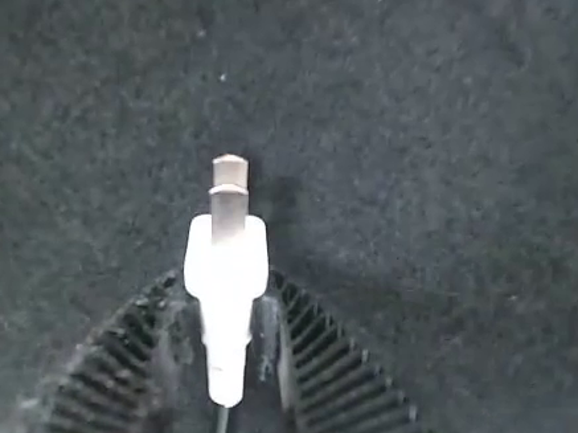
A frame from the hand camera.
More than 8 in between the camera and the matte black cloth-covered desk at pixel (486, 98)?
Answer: Nope
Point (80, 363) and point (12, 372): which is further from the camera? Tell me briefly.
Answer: Point (12, 372) is further.
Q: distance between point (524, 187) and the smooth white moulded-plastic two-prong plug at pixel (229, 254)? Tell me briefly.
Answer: About 2 in.
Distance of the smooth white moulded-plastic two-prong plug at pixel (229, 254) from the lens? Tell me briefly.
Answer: The depth is 4 in.
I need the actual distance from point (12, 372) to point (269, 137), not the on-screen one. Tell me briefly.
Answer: Looks like 3 in.
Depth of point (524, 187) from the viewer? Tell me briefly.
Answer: It's roughly 5 in from the lens.
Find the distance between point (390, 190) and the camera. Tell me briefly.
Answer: Roughly 5 in from the viewpoint.
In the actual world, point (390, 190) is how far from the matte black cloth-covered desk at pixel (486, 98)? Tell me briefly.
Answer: 1 in
